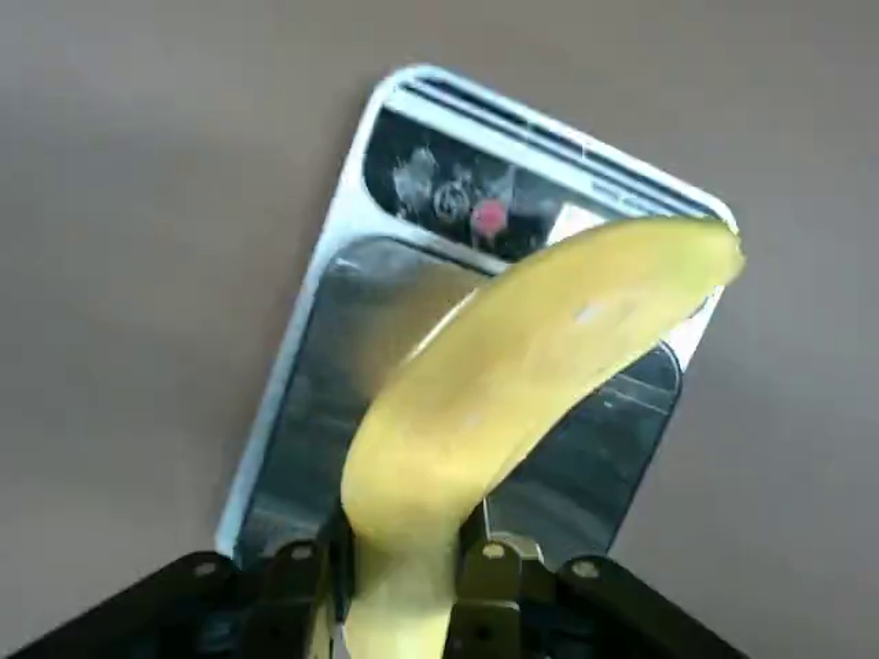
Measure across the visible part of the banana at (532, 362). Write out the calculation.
Physical size ≈ 11.2 cm
Endpoints: (356, 591), (644, 218)
Size in pixels = √((644 − 356)² + (591 − 218)²) = 471 px
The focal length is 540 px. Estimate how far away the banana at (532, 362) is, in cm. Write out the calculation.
Depth = focal length × physical size ÷ size in pixels = 540 × 11.2 ÷ 471 = 12.8 cm
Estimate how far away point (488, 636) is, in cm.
7.7
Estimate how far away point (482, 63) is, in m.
0.20
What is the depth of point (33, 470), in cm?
20.5
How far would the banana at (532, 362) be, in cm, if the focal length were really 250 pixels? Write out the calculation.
Depth = focal length × physical size ÷ size in pixels = 250 × 11.2 ÷ 471 = 5.9 cm
